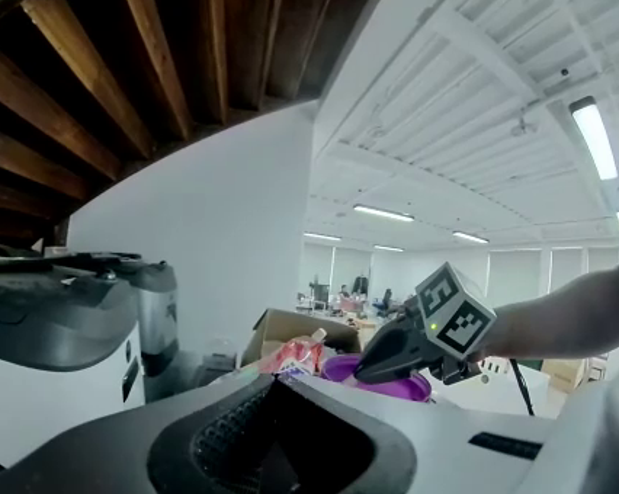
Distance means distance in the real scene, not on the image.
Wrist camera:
Q: What's the as-the-crow-flies distance from the spot at [433, 99] to the spot at [118, 284]? Answer in a sentence.
A: As the crow flies, the spot at [433, 99] to the spot at [118, 284] is 2.30 meters.
Q: I'd like the distance from the camera to the spot at [425, 134]. Answer in a sentence.
A: The distance between the lens and the spot at [425, 134] is 2.06 meters.
Q: Report the depth value at the spot at [433, 99]. Answer in a sentence.
A: Seen from the camera, the spot at [433, 99] lies at a depth of 1.58 meters.
Q: What's the camera depth reading for the spot at [225, 183]? Answer in a sentence.
A: The camera is separated from the spot at [225, 183] by 1.39 meters.
Q: camera to the spot at [159, 208] distance pls
Answer in a sentence.
A: In this image, the depth of the spot at [159, 208] is roughly 1.23 meters.
Q: Which is farther away in this picture, the spot at [275, 269] or the spot at [118, 284]? Answer in a sentence.
A: Seen from the camera, of the spot at [275, 269] and the spot at [118, 284] the further one is the spot at [275, 269].
